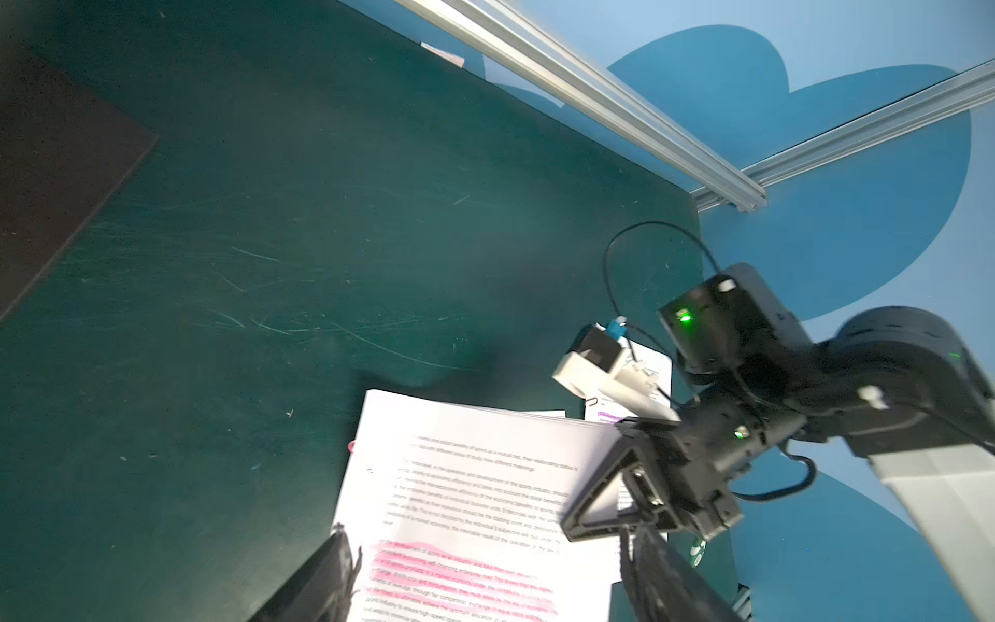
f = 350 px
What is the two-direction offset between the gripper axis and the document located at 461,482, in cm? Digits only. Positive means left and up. (2.1, -11.5)
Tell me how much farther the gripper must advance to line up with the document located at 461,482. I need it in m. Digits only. 0.121
